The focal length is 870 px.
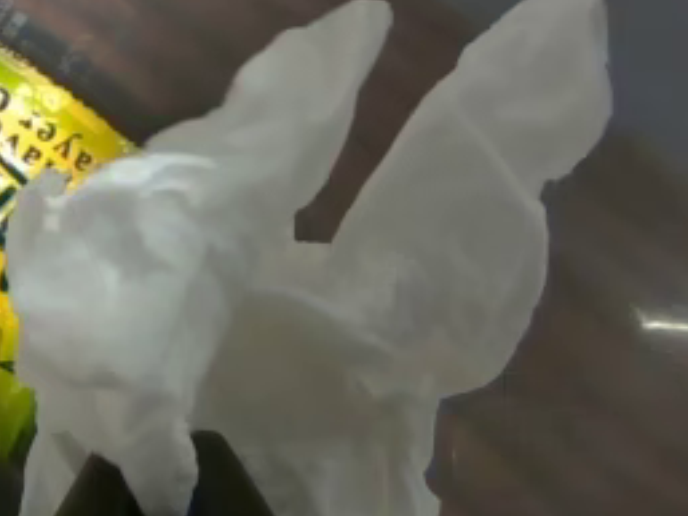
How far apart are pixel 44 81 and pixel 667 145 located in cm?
11.8

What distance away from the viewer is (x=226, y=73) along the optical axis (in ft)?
0.529

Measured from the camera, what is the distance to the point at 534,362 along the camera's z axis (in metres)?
0.176

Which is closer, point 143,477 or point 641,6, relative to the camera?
point 143,477

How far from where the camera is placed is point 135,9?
0.516 feet

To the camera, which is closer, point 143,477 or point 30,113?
point 143,477

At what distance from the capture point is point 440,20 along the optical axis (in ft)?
0.554

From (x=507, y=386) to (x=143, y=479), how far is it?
0.106 meters

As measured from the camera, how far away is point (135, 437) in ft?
0.273

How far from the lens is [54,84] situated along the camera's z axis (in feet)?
0.471

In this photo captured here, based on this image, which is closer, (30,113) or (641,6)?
(30,113)

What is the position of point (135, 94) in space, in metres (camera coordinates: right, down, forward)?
(-0.039, -0.031, 0.158)

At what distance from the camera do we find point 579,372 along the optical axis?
178mm

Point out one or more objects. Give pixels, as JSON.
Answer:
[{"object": "tissue", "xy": [333, 266]}]

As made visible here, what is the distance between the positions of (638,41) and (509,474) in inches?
3.38

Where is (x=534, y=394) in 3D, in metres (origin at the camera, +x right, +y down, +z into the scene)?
(0.034, 0.025, 0.177)

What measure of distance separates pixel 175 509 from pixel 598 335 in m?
0.116

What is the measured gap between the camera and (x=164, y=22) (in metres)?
0.159
